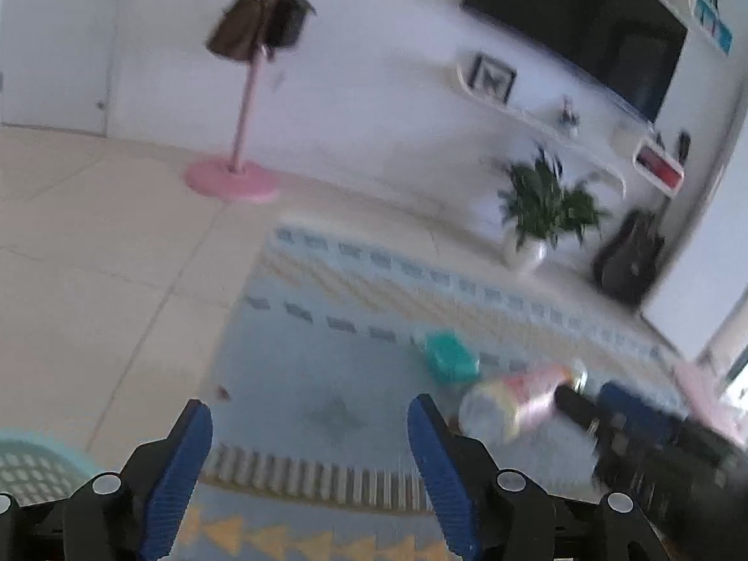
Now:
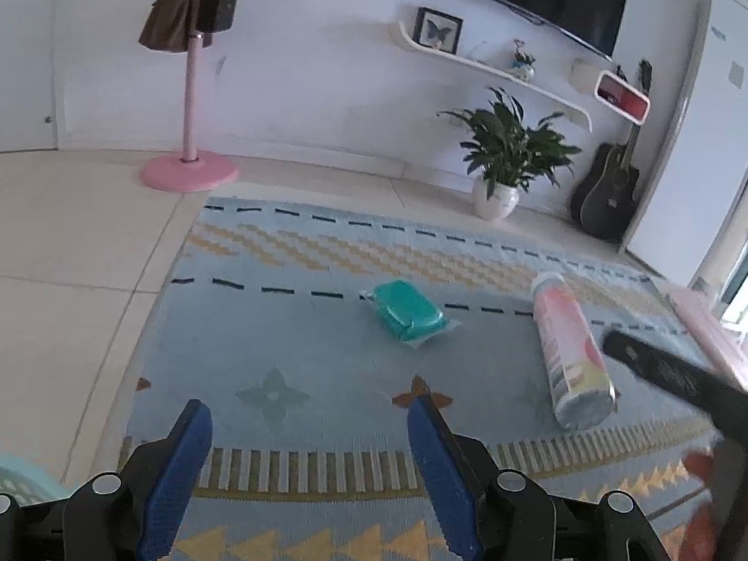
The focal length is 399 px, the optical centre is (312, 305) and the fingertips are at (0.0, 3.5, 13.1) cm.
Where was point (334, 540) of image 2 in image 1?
[378, 545]
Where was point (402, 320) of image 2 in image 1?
[446, 366]
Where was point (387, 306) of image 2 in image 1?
[435, 352]
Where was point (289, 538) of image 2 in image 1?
[343, 539]
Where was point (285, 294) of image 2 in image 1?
[347, 329]
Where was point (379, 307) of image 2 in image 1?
[428, 352]
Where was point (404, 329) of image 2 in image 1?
[447, 374]
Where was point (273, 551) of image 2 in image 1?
[329, 549]
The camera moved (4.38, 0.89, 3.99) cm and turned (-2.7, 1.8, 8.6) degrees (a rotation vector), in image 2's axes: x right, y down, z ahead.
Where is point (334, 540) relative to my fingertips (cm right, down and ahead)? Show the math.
Match in image 1: (378, 545)
Lens distortion: too large to triangulate
Depth by eye ≈ 17.9 cm
Right of the camera ≈ 1.1 cm
Down from the camera ≈ 12.1 cm
From the fingertips = (right, down, depth) - fingertips = (1.1, 12.1, 17.9) - (0.0, 3.5, 13.1) = (1.1, 8.6, 4.8) cm
Between the fingers? no
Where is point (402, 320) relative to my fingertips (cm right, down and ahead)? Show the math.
Match in image 1: (446, 366)
Lens distortion: too large to triangulate
Depth by eye ≈ 28.6 cm
Right of the camera ≈ 6.6 cm
Down from the camera ≈ 1.1 cm
From the fingertips = (right, down, depth) - fingertips = (6.6, 1.1, 28.6) - (0.0, 3.5, 13.1) = (6.6, -2.4, 15.5) cm
Between the fingers? no
